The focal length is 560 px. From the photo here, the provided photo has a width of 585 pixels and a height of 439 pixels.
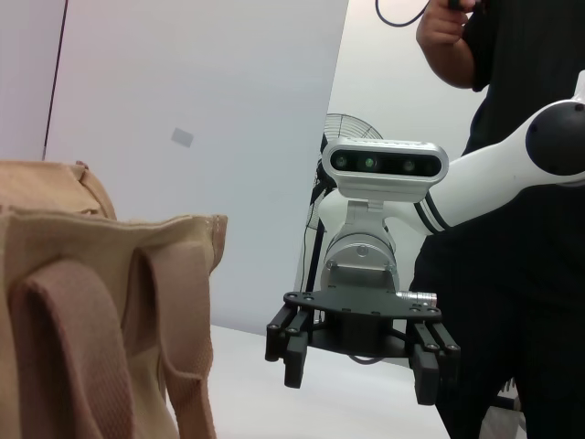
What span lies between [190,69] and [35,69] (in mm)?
231

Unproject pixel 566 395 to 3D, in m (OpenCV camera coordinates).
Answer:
(0.483, 0.300, 0.970)

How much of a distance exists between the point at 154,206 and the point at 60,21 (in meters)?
0.325

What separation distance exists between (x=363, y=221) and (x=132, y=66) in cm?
58.5

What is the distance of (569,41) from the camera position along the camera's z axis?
2.877ft

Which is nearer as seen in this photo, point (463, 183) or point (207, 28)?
point (463, 183)

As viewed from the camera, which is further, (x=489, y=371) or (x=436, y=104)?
(x=436, y=104)

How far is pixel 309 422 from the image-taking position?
0.630 m

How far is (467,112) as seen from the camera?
7.256 feet

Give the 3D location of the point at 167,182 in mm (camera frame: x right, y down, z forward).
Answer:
(-196, -65, 920)

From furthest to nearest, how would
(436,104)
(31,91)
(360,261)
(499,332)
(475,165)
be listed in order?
(436,104), (499,332), (31,91), (475,165), (360,261)

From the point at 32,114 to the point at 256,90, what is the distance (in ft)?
1.145

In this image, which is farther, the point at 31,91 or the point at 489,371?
the point at 489,371

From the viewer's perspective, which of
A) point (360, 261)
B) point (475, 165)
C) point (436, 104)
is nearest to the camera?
point (360, 261)

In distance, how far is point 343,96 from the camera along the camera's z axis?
223.0 cm

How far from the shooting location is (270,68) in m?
0.893

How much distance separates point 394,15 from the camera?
2207 mm

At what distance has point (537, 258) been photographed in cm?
95.4

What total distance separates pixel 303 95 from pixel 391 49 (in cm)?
143.7

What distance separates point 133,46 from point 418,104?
1.536 meters

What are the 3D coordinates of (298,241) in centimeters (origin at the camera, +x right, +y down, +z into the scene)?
(2.0, 3.3, 92.1)

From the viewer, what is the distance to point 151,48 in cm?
89.7

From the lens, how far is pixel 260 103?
0.900m
